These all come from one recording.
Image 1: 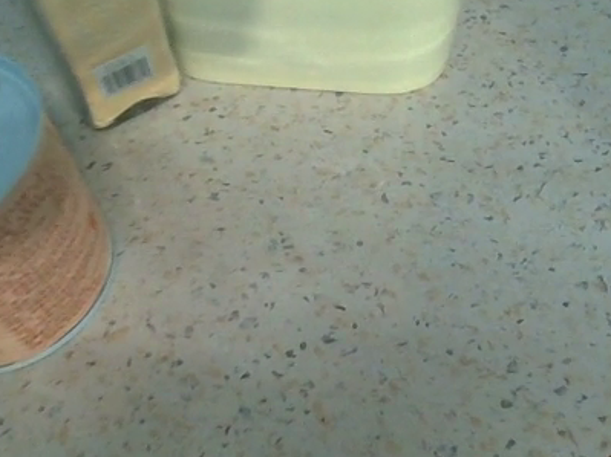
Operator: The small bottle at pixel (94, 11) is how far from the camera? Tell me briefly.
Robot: 19.9 cm or so.
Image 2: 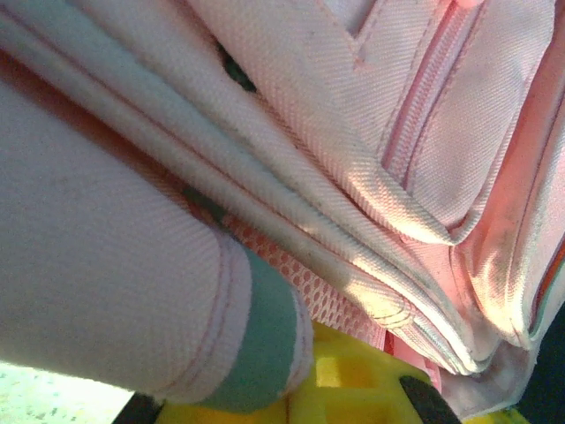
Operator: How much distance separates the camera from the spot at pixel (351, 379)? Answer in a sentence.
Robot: I'd estimate 6.9 cm.
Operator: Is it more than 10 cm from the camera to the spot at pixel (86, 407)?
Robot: Yes.
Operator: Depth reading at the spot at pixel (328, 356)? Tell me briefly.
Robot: About 6.9 cm.
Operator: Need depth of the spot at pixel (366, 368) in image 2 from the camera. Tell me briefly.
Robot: Looks like 6.6 cm.
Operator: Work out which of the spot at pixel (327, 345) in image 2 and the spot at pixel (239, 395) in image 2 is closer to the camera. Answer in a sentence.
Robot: The spot at pixel (239, 395) in image 2 is nearer.
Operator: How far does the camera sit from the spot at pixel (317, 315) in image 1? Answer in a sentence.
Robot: I'd say 18.5 cm.
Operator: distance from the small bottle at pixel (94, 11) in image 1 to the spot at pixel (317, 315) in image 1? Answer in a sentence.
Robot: The distance is about 12.4 cm.
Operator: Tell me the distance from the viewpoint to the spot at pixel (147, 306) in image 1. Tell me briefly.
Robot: Around 18.9 cm.
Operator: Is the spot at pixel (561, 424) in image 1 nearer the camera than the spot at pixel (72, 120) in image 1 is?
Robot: Yes.
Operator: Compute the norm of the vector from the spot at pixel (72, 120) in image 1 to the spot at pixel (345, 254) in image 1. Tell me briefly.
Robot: Best guess: 12.9 cm.
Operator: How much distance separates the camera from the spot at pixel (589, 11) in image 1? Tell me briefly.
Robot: Approximately 27.1 cm.
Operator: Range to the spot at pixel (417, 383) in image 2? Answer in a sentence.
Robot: That's 6.0 cm.
